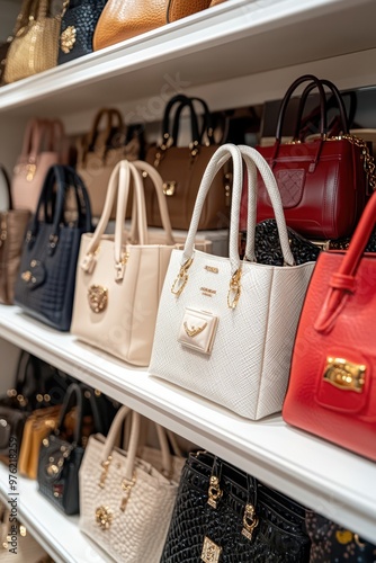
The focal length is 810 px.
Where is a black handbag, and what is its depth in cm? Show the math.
Location: (53, 250)
Edge pixels: (42, 321), (66, 166)
Span in pixels = sqrt((66 - 42)^2 + (321 - 166)^2) = 157 px
True span ≈ 36.3 cm
Distance = focal length * true span / span in pixels = 810 * 36.3 / 157 = 187.3 cm
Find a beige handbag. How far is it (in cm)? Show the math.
Location: (123, 273)
Edge pixels: (114, 354), (134, 162)
Span in pixels = sqrt((134 - 114)^2 + (354 - 162)^2) = 193 px
True span ≈ 38.5 cm
Distance = focal length * true span / span in pixels = 810 * 38.5 / 193 = 161.6 cm
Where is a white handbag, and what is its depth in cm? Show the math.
Location: (232, 306)
Edge pixels: (223, 405), (243, 146)
Span in pixels = sqrt((243 - 223)^2 + (405 - 146)^2) = 260 px
True span ≈ 44.0 cm
Distance = focal length * true span / span in pixels = 810 * 44.0 / 260 = 137.1 cm
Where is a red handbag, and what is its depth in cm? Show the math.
Location: (316, 175)
Edge pixels: (303, 76), (324, 238)
Span in pixels = sqrt((324 - 303)^2 + (238 - 76)^2) = 163 px
True span ≈ 28.6 cm
Distance = focal length * true span / span in pixels = 810 * 28.6 / 163 = 142.1 cm
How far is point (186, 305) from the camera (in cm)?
145.4
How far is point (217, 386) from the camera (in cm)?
139.4
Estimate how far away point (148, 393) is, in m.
1.468
